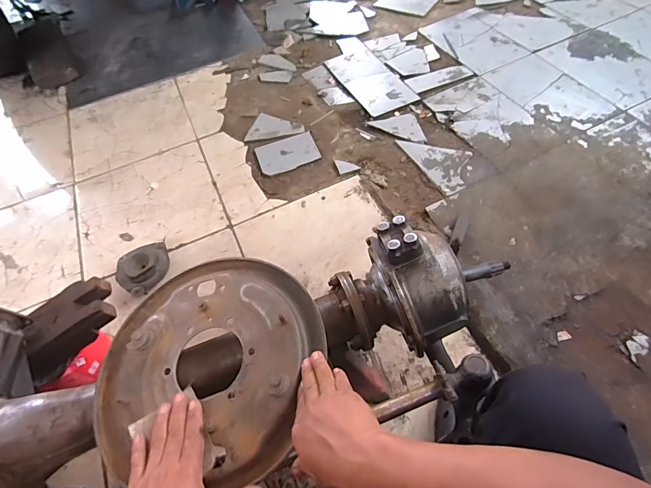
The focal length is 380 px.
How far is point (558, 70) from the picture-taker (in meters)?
1.24

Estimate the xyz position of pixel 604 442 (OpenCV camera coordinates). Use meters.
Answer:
(0.244, 0.173, 0.328)

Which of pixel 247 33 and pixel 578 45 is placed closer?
pixel 578 45

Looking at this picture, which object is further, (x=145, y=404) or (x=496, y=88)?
(x=496, y=88)

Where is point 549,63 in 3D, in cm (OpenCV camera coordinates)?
(78.6, -63.5, 127.0)

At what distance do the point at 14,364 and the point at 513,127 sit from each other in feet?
4.32

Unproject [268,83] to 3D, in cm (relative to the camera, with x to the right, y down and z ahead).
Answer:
(-21.0, -59.3, 137.7)

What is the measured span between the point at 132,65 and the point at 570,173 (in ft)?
5.12

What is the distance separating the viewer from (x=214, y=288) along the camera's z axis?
1.852 ft

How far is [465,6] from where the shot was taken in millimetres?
1511

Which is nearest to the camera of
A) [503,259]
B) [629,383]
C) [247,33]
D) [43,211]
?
[629,383]

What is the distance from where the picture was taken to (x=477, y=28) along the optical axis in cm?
141.9

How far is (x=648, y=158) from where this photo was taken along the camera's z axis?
0.99 meters

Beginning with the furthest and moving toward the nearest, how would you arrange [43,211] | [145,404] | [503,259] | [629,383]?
[43,211]
[503,259]
[629,383]
[145,404]

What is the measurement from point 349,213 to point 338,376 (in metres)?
0.65

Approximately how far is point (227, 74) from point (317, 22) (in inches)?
18.38

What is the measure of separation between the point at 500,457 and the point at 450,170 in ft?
2.92

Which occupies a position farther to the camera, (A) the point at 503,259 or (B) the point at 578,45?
(B) the point at 578,45

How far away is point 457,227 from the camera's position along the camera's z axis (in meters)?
0.95

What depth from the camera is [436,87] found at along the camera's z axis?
50.40 inches

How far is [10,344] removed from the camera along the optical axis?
65.4cm

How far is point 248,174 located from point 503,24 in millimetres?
1159

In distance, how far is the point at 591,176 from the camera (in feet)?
3.30
